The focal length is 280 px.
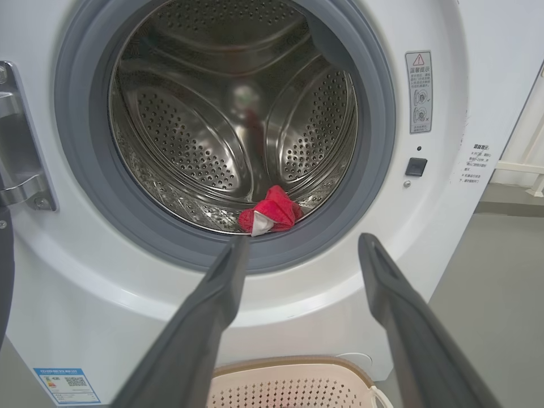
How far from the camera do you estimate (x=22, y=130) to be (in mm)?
254

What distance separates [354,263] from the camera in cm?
37.3

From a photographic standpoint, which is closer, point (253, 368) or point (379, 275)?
point (379, 275)

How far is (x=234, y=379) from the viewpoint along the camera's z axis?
0.42 m

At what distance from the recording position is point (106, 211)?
1.004 feet

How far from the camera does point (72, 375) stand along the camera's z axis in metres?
0.42

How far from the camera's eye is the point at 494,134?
0.27 meters

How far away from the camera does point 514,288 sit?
30.12 inches

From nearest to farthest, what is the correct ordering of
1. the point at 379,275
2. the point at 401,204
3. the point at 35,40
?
the point at 379,275 < the point at 35,40 < the point at 401,204

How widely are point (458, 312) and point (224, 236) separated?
668 mm

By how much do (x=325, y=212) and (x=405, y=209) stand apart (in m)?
0.10

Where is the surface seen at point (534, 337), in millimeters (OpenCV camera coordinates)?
(662, 341, 615)

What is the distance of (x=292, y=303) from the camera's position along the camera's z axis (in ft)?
1.29

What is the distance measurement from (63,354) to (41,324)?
2.47 inches

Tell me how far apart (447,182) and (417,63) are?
0.14 meters

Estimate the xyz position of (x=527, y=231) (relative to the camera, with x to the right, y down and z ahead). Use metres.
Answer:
(1.085, 0.120, 1.046)

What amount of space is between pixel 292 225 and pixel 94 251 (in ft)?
0.78

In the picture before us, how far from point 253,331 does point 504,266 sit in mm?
939

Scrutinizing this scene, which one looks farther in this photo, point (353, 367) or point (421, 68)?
point (353, 367)

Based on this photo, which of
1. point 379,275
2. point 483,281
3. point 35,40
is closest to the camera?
point 379,275

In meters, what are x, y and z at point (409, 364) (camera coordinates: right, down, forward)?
(0.030, 0.036, 0.059)

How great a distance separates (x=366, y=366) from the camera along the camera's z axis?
476 millimetres
